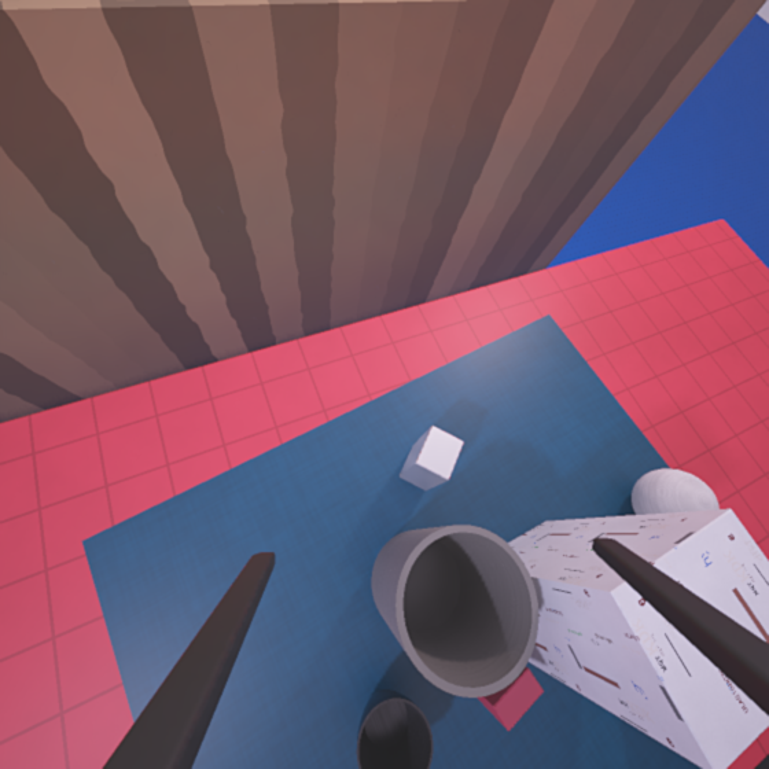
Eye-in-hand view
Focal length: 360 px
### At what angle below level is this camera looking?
66°

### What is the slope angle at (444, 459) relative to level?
0°

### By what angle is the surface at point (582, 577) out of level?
90°

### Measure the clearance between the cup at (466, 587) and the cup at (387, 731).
3 centimetres

